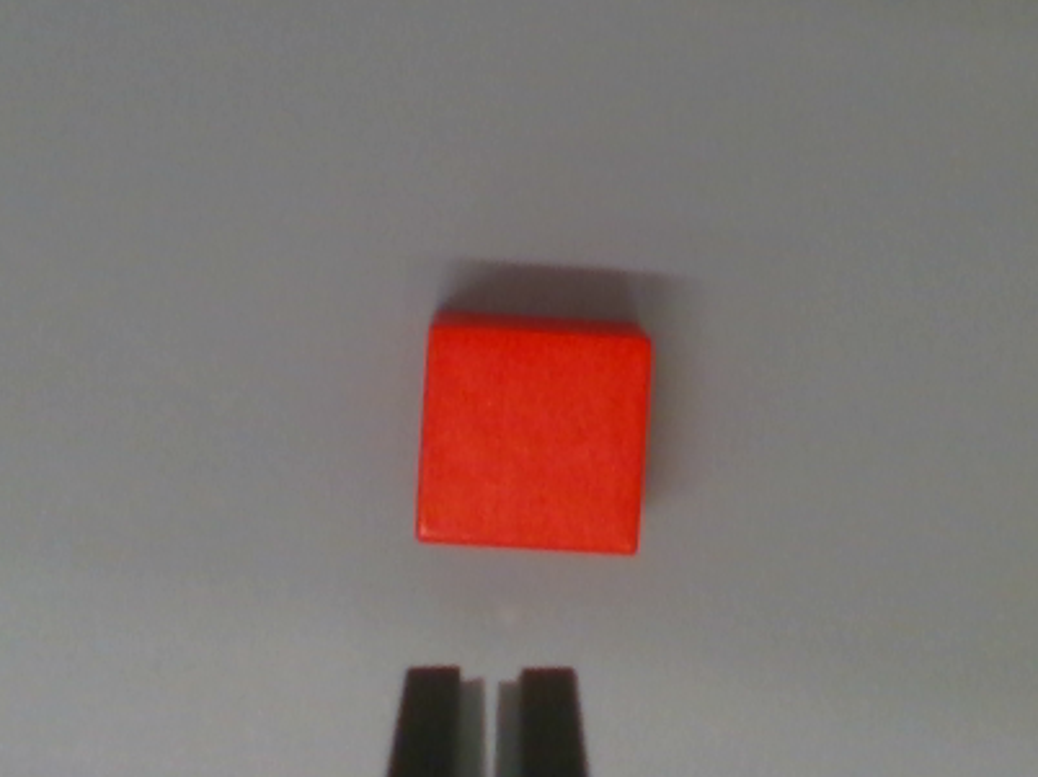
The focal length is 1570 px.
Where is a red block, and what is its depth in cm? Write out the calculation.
Position in the image: (533, 403)
Opposite edges: (526, 545), (542, 321)
Apparent size = √((542 − 526)² + (545 − 321)²) = 225 px
Actual size ≈ 4.4 cm
Depth = focal length × actual size ÷ apparent size = 1570 × 4.4 ÷ 225 = 30.7 cm
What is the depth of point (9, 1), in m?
0.324
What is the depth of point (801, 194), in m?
0.328
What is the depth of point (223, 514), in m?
0.330
